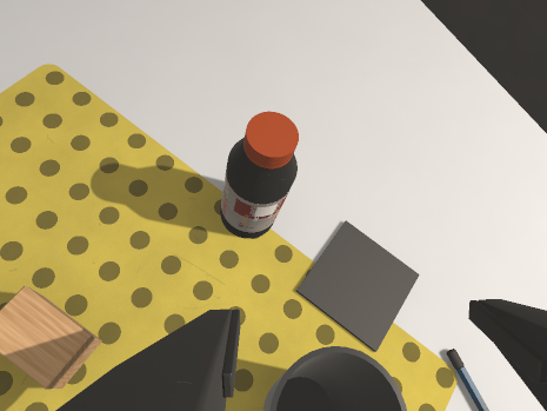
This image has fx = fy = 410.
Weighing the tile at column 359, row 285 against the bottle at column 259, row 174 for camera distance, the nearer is the bottle.
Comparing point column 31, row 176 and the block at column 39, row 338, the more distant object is point column 31, row 176.
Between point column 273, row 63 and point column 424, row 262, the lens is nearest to point column 424, row 262.
